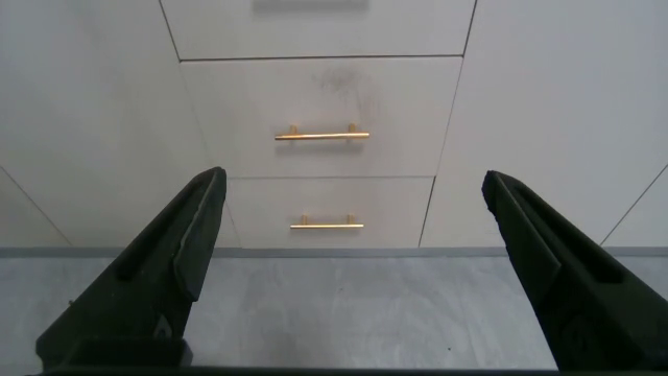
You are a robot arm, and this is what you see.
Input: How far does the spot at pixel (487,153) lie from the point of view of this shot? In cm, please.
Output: around 60.4 cm
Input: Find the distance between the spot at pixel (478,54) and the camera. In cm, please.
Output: around 47.9 cm
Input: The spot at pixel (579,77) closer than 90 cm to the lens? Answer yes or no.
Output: yes
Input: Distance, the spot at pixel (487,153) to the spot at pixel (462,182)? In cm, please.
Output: around 7.8 cm
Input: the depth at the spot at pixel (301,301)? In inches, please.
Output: around 30.5 in
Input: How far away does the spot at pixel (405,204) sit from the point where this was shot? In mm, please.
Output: around 701 mm
